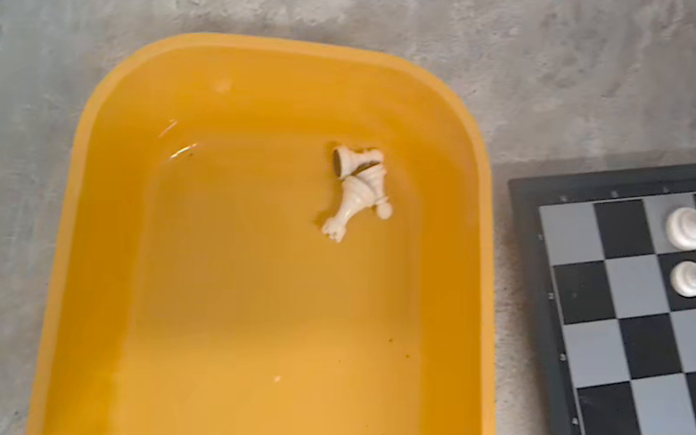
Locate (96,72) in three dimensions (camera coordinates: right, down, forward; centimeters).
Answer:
(-12.9, -6.8, 31.1)

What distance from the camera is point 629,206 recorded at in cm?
30.0

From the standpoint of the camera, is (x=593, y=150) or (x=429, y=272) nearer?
(x=429, y=272)

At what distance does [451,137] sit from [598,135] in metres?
0.117

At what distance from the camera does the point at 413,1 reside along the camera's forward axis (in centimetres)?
34.5

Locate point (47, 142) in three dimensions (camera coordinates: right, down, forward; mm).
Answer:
(-148, -34, 298)

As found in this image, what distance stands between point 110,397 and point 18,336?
5.2 cm

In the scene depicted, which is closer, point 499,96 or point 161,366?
point 161,366

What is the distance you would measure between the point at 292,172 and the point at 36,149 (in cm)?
12.5

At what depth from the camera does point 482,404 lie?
0.219m

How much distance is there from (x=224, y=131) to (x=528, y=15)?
185 mm

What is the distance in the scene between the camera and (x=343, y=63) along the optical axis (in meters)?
0.259

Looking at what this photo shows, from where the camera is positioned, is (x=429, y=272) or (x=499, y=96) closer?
(x=429, y=272)

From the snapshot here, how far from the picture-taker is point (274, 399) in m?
0.273

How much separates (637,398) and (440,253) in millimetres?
111

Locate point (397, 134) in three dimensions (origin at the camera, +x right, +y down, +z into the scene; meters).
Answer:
(0.024, -0.037, 0.296)

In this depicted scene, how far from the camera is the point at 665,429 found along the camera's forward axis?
269 mm

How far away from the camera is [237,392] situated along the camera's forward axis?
0.892ft

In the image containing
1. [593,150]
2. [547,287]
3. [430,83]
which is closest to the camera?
[430,83]

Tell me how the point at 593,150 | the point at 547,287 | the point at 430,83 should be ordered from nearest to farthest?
the point at 430,83 → the point at 547,287 → the point at 593,150

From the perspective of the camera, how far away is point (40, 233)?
28.5 cm

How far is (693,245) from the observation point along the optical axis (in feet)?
0.954

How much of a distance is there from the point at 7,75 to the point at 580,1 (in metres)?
0.315
